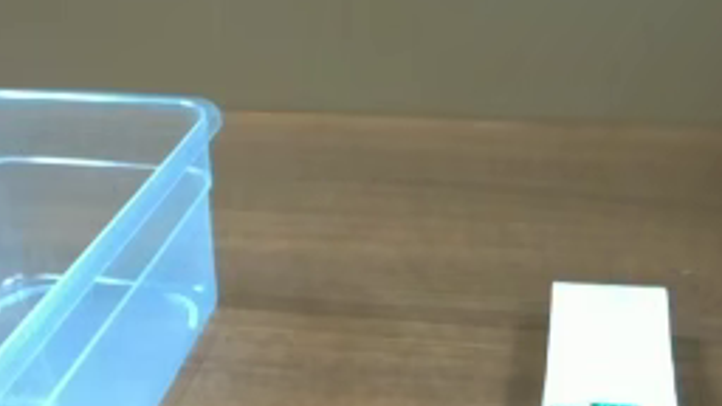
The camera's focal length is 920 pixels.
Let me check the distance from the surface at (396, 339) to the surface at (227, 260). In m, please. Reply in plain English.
The direct distance between the surface at (396, 339) and the surface at (227, 260) works out to 0.113m.
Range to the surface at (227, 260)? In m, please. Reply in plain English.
Seen from the camera, the surface at (227, 260) lies at a depth of 0.488m.
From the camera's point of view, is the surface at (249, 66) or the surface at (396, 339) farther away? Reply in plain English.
When the surface at (396, 339) and the surface at (249, 66) are compared by camera distance, the farther is the surface at (249, 66).
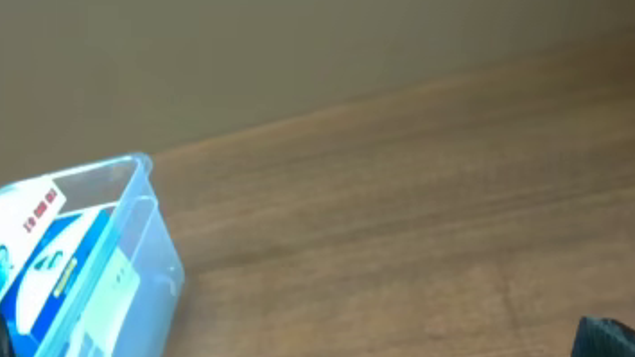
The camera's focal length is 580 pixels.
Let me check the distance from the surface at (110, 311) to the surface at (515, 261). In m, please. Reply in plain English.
The direct distance between the surface at (110, 311) and the surface at (515, 261) works out to 0.237m.
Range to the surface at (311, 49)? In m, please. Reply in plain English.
Seen from the camera, the surface at (311, 49) lies at a depth of 0.590m.
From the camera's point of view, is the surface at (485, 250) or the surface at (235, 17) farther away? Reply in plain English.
When the surface at (235, 17) and the surface at (485, 250) are compared by camera distance, the farther is the surface at (235, 17).
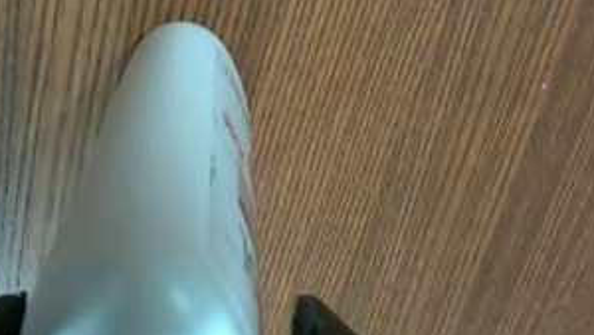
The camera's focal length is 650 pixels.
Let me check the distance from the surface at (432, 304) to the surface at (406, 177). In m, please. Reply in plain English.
The direct distance between the surface at (432, 304) and the surface at (406, 177) works out to 0.052m.
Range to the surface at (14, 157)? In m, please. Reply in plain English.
Seen from the camera, the surface at (14, 157) lies at a depth of 0.162m.
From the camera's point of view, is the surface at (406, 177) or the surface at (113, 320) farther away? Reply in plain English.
When the surface at (113, 320) and the surface at (406, 177) are compared by camera distance, the farther is the surface at (406, 177).
